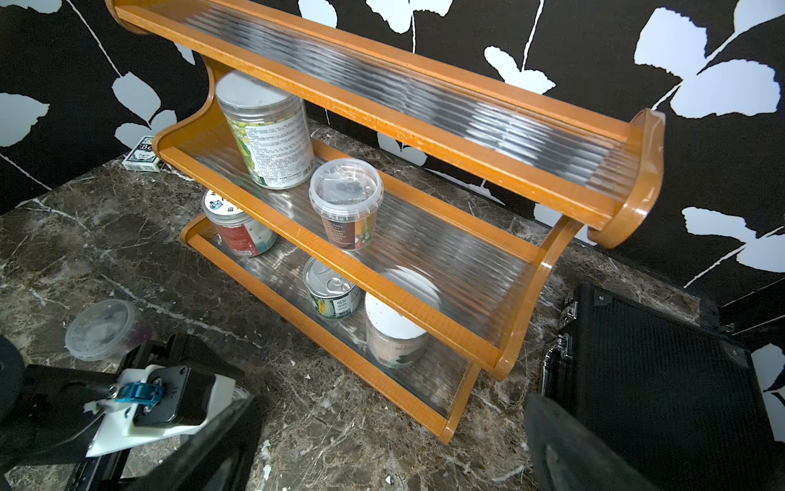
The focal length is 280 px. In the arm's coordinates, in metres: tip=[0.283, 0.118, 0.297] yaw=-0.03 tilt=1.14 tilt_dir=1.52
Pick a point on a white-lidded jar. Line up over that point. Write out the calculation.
White-lidded jar: at (263, 111)
Spot straight below the gripper: (378, 464)
Gap right in the picture ≈ -0.124 m
Gap up in the picture ≈ 0.244 m
Picture right, in the arm's axes = (cos(yaw), sin(yaw)) = (cos(-0.03), sin(-0.03)) = (1.000, -0.030)
Picture up, in the arm's axes = (-sin(yaw), cos(yaw)) = (0.030, 1.000)
Move = gap right * picture right + gap up * picture up = -0.124 * (1.000, -0.030) + 0.244 * (0.030, 1.000) = (-0.117, 0.248) m
New position = tip + move = (0.283, 0.118) + (-0.117, 0.248) = (0.166, 0.366) m
Distance to move = sqrt((-0.117)^2 + 0.248^2) = 0.274 m
Already lined up (within 0.02 m)? 0.274 >= 0.02, so no
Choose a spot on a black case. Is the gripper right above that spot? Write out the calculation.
Black case: at (655, 381)
Spot straight below the gripper: (378, 464)
Gap right in the picture ≈ 0.325 m
Gap up in the picture ≈ 0.075 m
Picture right, in the arm's axes = (cos(yaw), sin(yaw)) = (cos(-0.03), sin(-0.03)) = (1.000, -0.030)
Picture up, in the arm's axes = (-sin(yaw), cos(yaw)) = (0.030, 1.000)
Move = gap right * picture right + gap up * picture up = 0.325 * (1.000, -0.030) + 0.075 * (0.030, 1.000) = (0.327, 0.065) m
New position = tip + move = (0.283, 0.118) + (0.327, 0.065) = (0.610, 0.183) m
Distance to move = sqrt(0.327^2 + 0.065^2) = 0.333 m
Lined up (within 0.02 m)? 0.333 >= 0.02, so no
